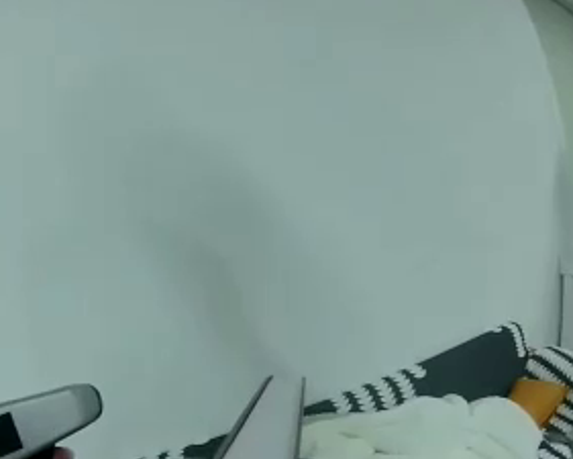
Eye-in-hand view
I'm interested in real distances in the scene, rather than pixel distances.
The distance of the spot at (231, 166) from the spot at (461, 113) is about 81.0 centimeters.
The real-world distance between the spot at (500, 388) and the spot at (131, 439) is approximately 113.2 centimeters.
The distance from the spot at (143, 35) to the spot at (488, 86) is 115.5 centimeters.
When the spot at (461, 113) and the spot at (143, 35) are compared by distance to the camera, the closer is the spot at (143, 35).
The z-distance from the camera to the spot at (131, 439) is 57.5 centimeters.
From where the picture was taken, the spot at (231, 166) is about 73.8 centimeters away.
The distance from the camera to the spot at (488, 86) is 108.0 centimeters.
